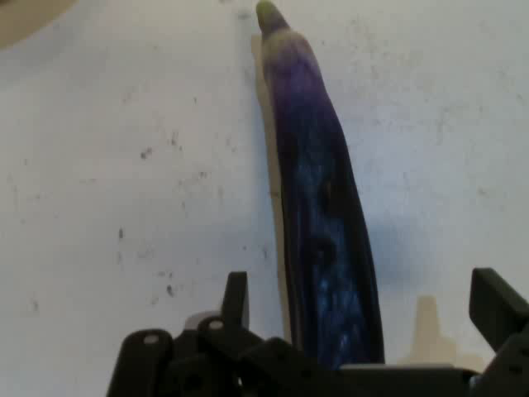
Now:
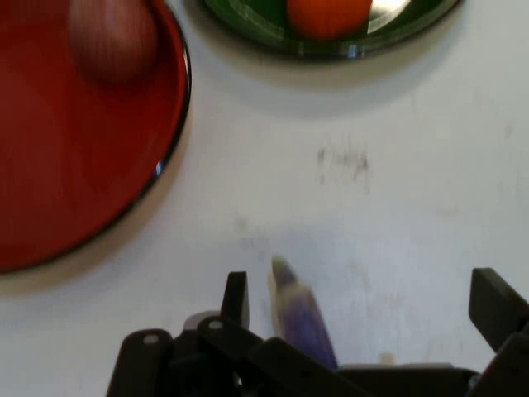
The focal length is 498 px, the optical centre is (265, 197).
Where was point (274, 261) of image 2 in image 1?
[259, 9]
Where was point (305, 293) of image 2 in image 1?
[298, 39]
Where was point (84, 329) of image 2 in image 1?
[28, 103]
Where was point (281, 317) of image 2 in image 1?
[267, 70]
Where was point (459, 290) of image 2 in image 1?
[479, 52]
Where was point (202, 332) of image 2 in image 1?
on the gripper
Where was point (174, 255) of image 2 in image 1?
[134, 17]
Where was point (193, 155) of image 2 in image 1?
out of view
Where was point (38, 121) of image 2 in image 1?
out of view
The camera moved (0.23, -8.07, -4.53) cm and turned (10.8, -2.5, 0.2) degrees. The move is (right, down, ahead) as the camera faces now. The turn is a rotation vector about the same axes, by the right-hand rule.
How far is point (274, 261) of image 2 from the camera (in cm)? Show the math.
Match in image 1: (259, 9)
Lens distortion: small
With the camera's turn undone = (259, 9) rotated by (-10.8, 2.5, -0.2) degrees = (280, 110)
Disparity in y = 110 - 261 = -151 px
Pixels from centre = 110 - 197 = -87 px
Depth = (focal length × move down - pixels from centre × move ahead) / disparity = (498 × (-8.07) - (-87) × (-4.53)) / (-151) = (-4018.86 - 394.11) / (-151) = -4412.97 / (-151) = 29.2 cm
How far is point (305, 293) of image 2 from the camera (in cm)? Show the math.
Match in image 1: (298, 39)
Lens distortion: small
With the camera's turn undone = (298, 39) rotated by (-10.8, 2.5, -0.2) degrees = (318, 137)
Disparity in y = 137 - 293 = -156 px
Pixels from centre = 137 - 197 = -60 px
Depth = (focal length × move down - pixels from centre × move ahead) / disparity = (498 × (-8.07) - (-60) × (-4.53)) / (-156) = (-4018.86 - 271.8) / (-156) = -4290.66 / (-156) = 27.5 cm
